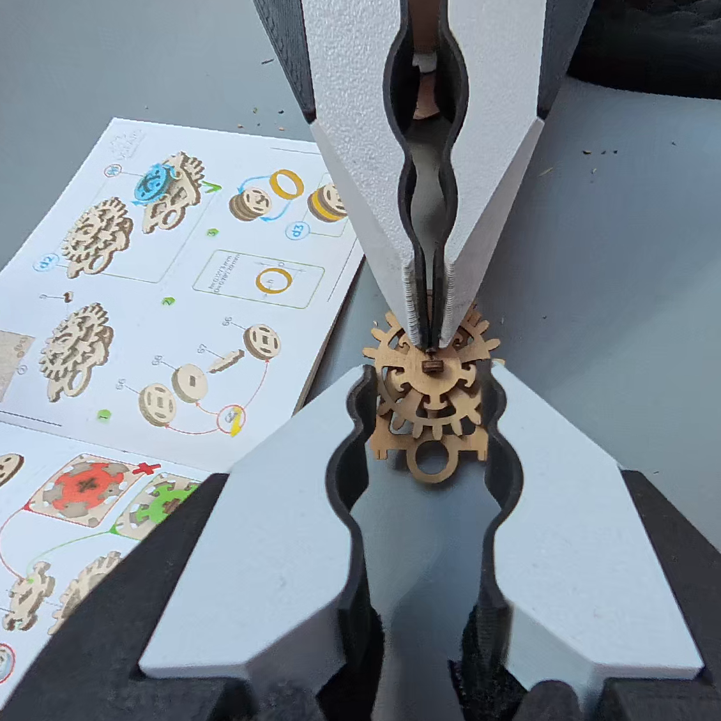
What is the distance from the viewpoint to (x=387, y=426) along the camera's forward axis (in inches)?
6.11

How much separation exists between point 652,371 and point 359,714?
0.139 meters

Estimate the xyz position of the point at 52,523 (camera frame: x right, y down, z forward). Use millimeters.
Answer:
(-88, 49, 161)

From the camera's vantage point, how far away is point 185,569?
0.254ft

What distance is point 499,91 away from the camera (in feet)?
0.446

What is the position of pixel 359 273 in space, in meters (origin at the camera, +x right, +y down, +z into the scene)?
(0.002, -0.032, 0.208)

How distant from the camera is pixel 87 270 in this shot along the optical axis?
0.230 metres

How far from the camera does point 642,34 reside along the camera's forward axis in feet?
0.721

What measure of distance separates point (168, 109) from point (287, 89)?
0.058 metres

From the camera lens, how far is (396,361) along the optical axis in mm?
156

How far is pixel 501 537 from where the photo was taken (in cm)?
7.5

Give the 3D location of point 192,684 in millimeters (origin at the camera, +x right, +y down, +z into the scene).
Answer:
(-20, 39, 62)

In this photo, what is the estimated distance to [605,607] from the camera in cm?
6.2

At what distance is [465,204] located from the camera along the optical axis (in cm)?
13.7
